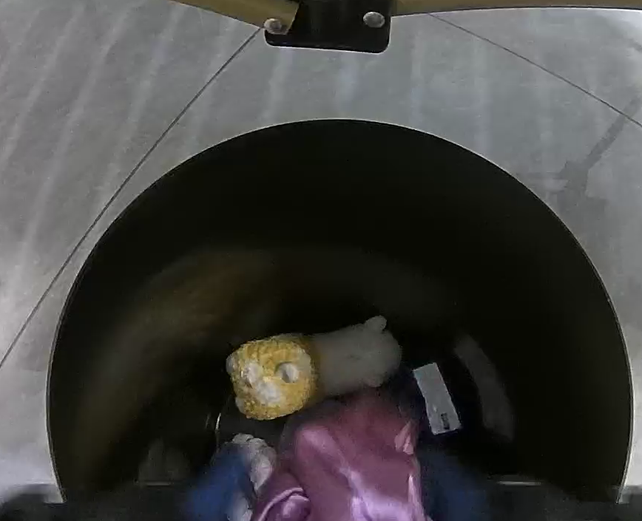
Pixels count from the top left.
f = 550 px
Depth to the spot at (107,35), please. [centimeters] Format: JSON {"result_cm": 62.1}
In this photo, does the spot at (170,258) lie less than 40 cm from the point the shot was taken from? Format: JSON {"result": true}
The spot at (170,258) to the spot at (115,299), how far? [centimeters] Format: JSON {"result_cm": 3.5}
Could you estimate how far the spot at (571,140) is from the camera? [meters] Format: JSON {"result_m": 0.565}
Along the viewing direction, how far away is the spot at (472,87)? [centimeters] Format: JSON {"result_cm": 58.7}
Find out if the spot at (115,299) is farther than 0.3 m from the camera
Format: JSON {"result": false}
